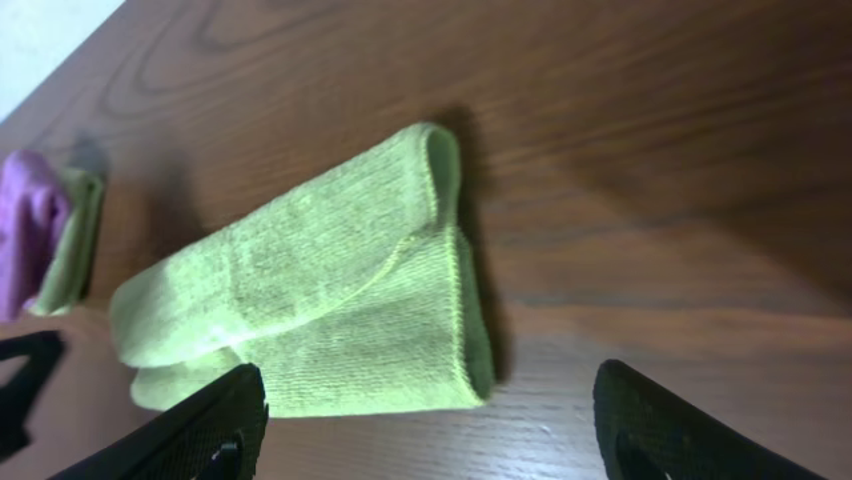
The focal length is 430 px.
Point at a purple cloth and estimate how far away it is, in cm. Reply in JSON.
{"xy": [33, 199], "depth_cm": 40.2}
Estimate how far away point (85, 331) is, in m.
0.444
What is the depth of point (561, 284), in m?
0.171
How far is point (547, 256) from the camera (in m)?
0.175
